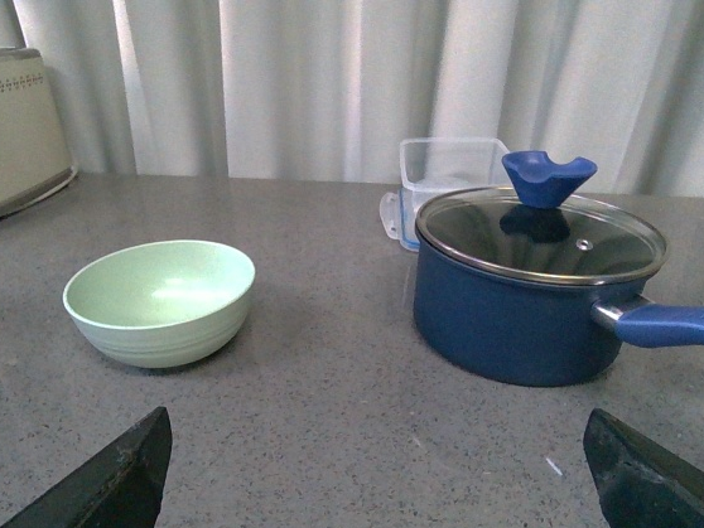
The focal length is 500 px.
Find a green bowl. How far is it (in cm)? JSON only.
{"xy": [163, 303], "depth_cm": 42.4}
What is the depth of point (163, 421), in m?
0.097
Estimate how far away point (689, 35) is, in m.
0.643
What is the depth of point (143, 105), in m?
0.742
